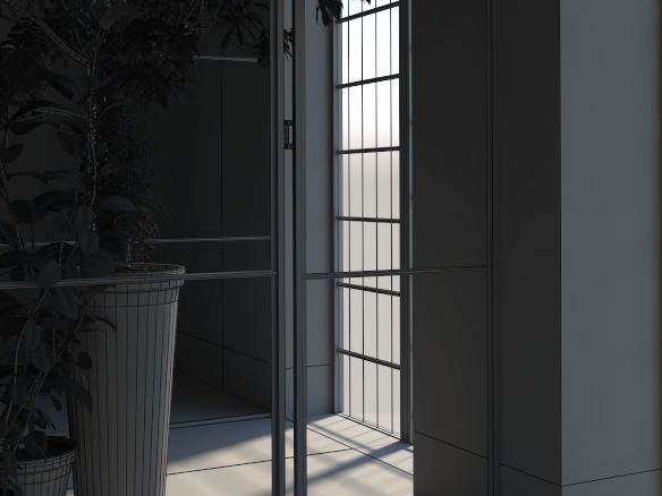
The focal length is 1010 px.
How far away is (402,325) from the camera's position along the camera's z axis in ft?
19.0

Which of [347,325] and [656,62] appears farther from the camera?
[347,325]

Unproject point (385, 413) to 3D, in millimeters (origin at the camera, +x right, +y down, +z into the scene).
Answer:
(322, 980, 6038)

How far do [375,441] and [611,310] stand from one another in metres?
2.19

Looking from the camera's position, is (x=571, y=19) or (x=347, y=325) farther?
(x=347, y=325)

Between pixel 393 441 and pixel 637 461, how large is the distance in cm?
195

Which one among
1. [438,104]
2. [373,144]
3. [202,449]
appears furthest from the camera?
[373,144]

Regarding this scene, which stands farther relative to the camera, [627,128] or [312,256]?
[312,256]

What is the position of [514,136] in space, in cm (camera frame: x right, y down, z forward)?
(73, -45, 405)

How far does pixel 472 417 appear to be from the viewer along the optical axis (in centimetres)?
437

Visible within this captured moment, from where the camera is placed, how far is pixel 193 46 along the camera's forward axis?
3.78 metres

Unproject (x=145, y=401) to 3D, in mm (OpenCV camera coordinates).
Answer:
(-782, 646, 4243)

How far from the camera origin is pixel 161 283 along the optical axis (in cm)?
420

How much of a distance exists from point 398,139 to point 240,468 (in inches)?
80.4

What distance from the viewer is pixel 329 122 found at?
643 cm

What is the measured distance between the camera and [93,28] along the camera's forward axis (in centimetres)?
432

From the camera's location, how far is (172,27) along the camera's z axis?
12.1 ft

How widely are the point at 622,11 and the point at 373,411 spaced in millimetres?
3053

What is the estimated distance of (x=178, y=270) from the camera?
4.30 metres

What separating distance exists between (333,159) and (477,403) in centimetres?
249

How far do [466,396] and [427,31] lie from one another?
1636 mm

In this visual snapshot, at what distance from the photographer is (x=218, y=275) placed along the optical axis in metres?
3.57

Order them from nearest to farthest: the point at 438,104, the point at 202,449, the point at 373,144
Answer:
1. the point at 438,104
2. the point at 202,449
3. the point at 373,144
